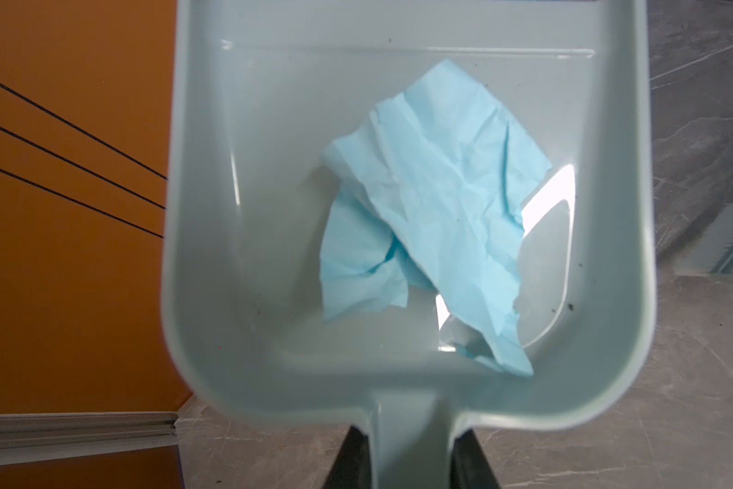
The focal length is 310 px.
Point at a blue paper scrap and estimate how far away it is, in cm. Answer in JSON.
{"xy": [434, 208], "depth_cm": 9.0}
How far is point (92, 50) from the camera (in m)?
0.302
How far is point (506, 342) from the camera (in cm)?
9.3
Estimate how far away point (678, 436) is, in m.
0.306
